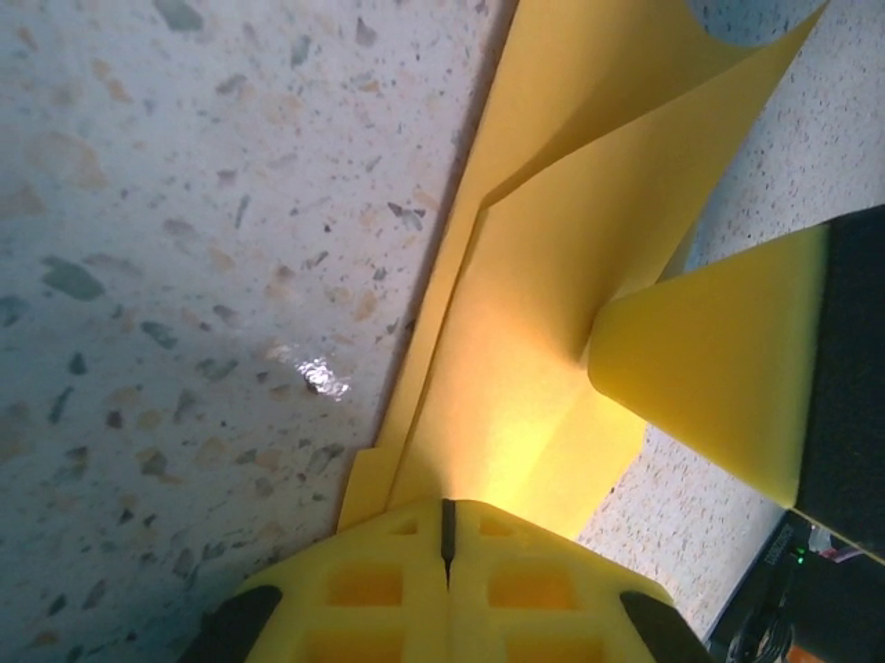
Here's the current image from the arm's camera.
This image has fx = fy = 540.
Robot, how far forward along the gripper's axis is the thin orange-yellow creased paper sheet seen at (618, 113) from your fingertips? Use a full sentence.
Moving straight along its axis, the tool tip reaches the level of the thin orange-yellow creased paper sheet after 41 millimeters.
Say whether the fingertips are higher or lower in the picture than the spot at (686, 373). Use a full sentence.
The fingertips are lower in the picture.
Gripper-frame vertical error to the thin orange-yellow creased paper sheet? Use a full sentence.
In the wrist view, the vertical jog that puts the tool tip in line with the thin orange-yellow creased paper sheet is 63 millimeters up.
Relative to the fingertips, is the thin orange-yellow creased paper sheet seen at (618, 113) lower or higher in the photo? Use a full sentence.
In the photo, the thin orange-yellow creased paper sheet seen at (618, 113) appears higher than the fingertips.
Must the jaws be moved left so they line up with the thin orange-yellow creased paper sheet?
no
